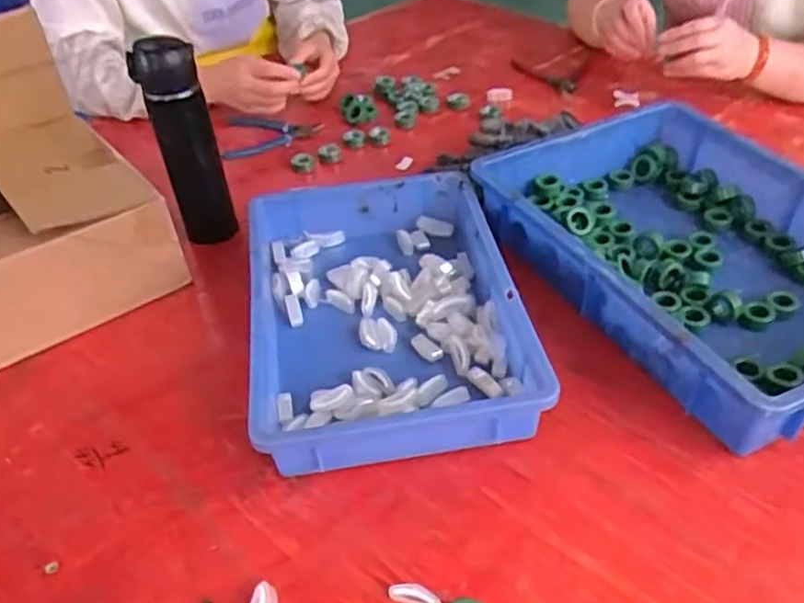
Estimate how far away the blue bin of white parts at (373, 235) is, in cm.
69.0
